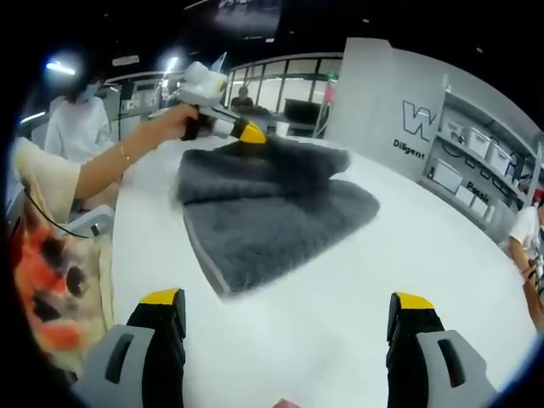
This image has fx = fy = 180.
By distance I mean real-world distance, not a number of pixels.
Distance (pixel (295,364), pixel (287,355)):
1.0 cm
farther of pixel (383,90) and pixel (286,58):
pixel (286,58)
pixel (287,355) observed depth:
11.1 cm
camera-to-pixel (206,303) distance:
13.8 cm
camera depth of pixel (295,364):
10.5 cm
pixel (353,235) range from camera:
26.8 cm
